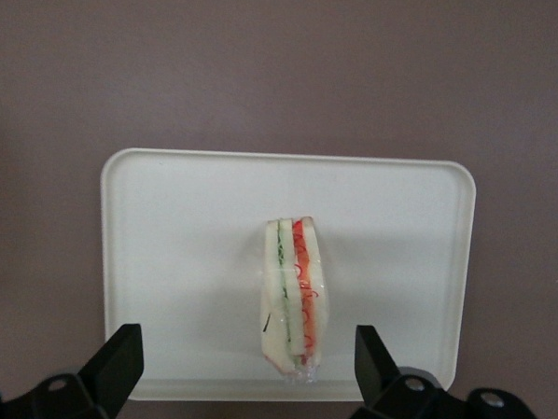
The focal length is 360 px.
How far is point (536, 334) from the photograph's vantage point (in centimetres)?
39.9

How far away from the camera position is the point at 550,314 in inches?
15.64

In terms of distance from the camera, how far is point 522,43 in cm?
36.2

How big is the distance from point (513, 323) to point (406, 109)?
26.4cm

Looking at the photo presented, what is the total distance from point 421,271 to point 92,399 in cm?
34.3

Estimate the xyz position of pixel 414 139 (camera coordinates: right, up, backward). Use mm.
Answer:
(138, 71, -368)

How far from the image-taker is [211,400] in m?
0.390

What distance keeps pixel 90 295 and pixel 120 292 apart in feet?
0.107

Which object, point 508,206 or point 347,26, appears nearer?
point 347,26

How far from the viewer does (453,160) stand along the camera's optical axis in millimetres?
372

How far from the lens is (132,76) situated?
350 millimetres

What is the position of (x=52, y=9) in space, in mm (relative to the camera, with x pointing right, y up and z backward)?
(-212, 187, -340)

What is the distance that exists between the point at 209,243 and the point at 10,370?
0.253 metres

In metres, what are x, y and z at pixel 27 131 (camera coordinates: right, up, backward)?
(-0.245, 0.076, -0.351)

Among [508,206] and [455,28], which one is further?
[508,206]

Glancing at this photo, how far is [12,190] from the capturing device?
35.7 centimetres

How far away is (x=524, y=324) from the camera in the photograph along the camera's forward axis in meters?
0.397

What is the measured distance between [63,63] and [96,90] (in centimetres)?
3.8

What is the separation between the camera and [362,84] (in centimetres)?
36.0

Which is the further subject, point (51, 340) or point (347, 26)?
point (51, 340)

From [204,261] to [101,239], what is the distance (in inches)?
4.23
